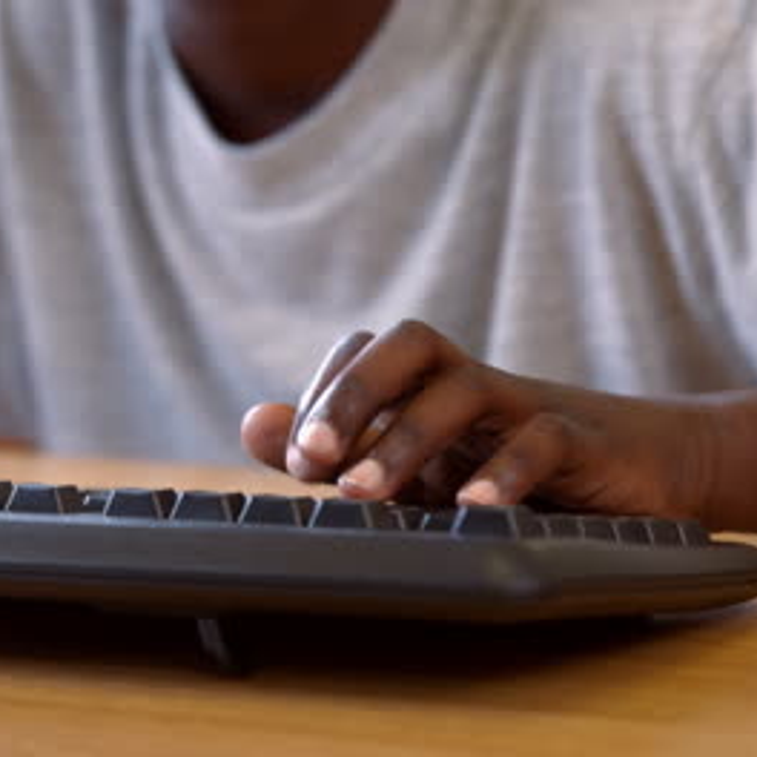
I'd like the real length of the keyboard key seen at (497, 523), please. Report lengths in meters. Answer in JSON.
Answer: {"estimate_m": 0.020}
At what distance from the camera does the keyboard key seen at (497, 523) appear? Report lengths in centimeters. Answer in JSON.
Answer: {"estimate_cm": 62.1}
